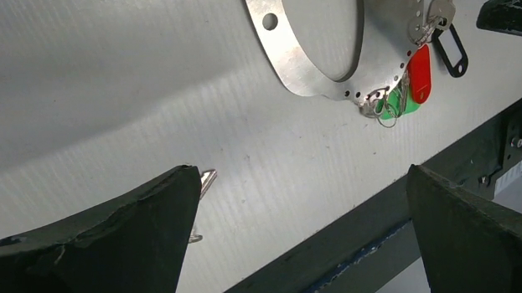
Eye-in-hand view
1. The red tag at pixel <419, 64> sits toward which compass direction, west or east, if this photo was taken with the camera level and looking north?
East
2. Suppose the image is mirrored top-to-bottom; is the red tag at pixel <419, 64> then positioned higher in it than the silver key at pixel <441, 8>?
Yes
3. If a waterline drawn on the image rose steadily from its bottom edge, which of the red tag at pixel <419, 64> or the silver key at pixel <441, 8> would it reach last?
The silver key
